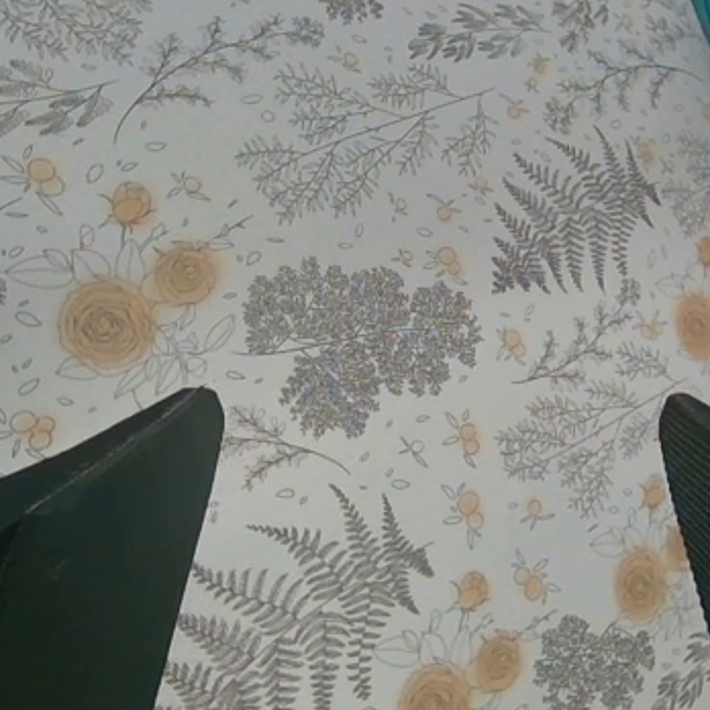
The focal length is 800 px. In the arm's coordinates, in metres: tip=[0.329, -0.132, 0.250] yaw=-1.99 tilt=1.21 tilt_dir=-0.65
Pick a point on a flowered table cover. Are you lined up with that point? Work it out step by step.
Flowered table cover: at (337, 121)
Where the gripper would land if lowered vertically: (153, 472)
Offset right in the picture ≈ 0.074 m
Offset up in the picture ≈ 0.184 m
Picture right, in the arm's axes = (cos(yaw), sin(yaw)) = (cos(-1.99), sin(-1.99)) = (-0.407, -0.913)
Picture up, in the arm's axes = (-sin(yaw), cos(yaw)) = (0.913, -0.407)
Move = offset right × picture right + offset up × picture up = 0.074 × (-0.407, -0.913) + 0.184 × (0.913, -0.407) = (0.138, -0.142) m
New position = tip + move = (0.329, -0.132) + (0.138, -0.142) = (0.467, -0.274) m
Length of the move = √(0.138² + (-0.142)²) = 0.198 m
Lined up (within 0.02 m)? 0.198 ≥ 0.02, so no
